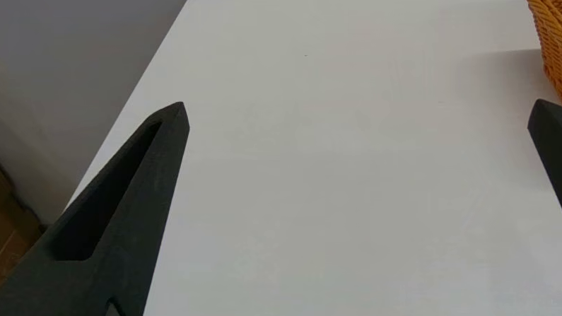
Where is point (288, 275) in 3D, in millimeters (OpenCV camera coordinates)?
(6, 82, 327)

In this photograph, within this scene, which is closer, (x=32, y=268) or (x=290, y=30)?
(x=32, y=268)

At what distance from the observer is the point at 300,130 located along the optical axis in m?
0.436

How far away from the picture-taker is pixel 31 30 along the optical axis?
77.7cm

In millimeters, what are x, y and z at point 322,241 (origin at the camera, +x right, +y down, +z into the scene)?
(32, 62, 344)

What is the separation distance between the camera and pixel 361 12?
592 millimetres

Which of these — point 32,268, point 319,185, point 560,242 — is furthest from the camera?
point 319,185

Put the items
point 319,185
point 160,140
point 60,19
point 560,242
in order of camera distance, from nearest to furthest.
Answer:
point 160,140 → point 560,242 → point 319,185 → point 60,19

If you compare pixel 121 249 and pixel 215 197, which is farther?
pixel 215 197

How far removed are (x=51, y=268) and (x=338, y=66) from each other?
457 mm

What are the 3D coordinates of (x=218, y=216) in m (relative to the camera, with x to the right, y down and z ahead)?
(-0.048, 0.046, 0.376)

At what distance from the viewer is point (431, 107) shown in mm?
435

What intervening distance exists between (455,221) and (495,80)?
197 millimetres

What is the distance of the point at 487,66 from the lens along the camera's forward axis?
471mm

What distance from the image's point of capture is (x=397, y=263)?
0.321 m

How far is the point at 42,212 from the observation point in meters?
1.131

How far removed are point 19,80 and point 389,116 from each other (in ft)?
2.329

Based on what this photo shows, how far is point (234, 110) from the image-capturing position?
472 millimetres

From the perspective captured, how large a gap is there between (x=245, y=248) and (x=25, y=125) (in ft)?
2.472

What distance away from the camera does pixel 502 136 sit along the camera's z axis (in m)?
0.394

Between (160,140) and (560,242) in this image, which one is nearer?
(160,140)

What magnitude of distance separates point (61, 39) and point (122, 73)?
0.105 metres

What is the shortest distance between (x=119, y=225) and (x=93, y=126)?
88.9 centimetres
